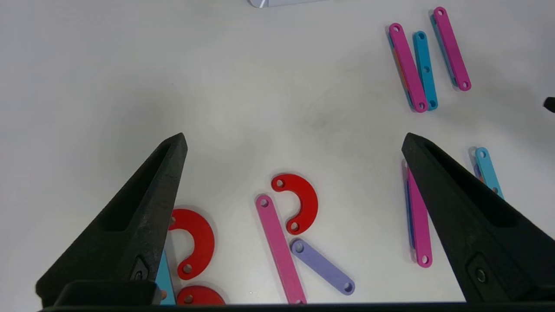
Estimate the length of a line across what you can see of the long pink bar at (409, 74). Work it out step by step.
Real size ≈ 13.3 cm
Endpoints: (393, 24), (422, 112)
Apparent size = sqrt((422 - 393)^2 + (112 - 24)^2) = 93 px
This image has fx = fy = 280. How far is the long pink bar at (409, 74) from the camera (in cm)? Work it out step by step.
Distance = focal length * real size / apparent size = 280 * 13.3 / 93 = 40.0 cm
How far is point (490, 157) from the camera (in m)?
0.378
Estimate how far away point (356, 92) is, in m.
0.366
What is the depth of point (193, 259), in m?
0.282
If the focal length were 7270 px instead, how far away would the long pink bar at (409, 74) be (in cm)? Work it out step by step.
Distance = focal length * real size / apparent size = 7270 * 13.3 / 93 = 1039.7 cm
